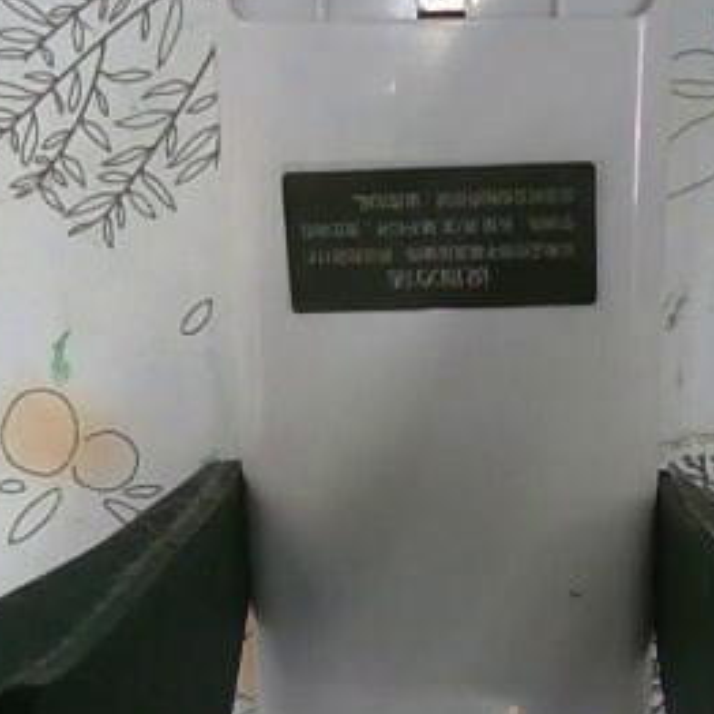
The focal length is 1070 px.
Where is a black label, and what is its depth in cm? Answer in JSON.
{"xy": [401, 235], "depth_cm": 12.8}
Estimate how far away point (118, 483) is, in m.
0.15
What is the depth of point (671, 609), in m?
0.13
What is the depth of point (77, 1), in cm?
13.7
